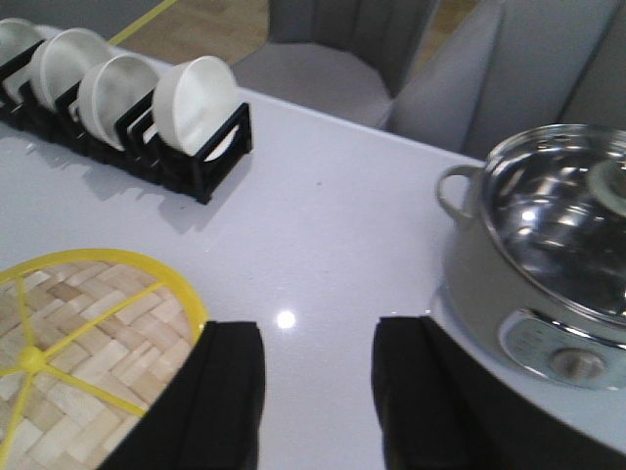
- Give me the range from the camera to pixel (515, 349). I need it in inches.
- about 17.2 inches
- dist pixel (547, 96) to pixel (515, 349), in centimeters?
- about 47.7 centimeters
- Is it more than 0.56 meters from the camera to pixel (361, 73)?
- yes
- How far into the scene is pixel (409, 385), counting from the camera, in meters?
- about 0.089 meters
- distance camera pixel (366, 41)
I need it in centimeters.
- about 132.4 centimeters
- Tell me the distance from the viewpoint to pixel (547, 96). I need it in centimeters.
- about 75.1 centimeters
